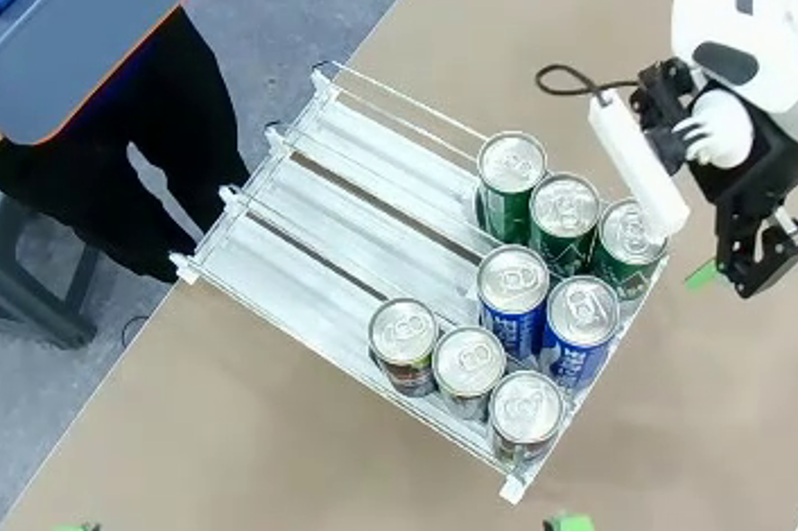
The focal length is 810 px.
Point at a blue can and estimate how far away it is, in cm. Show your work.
Pixel: (512, 272)
Edge pixels: (480, 303), (543, 303)
Size in the image = 543 − 480 = 63 px
True size ≈ 4.4 cm
Distance = focal length × true size ÷ size in the image = 810 × 4.4 ÷ 63 = 56.6 cm
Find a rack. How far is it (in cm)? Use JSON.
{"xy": [351, 220], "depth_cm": 75.1}
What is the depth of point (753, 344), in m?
0.638
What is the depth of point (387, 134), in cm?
77.3
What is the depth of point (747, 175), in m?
0.382
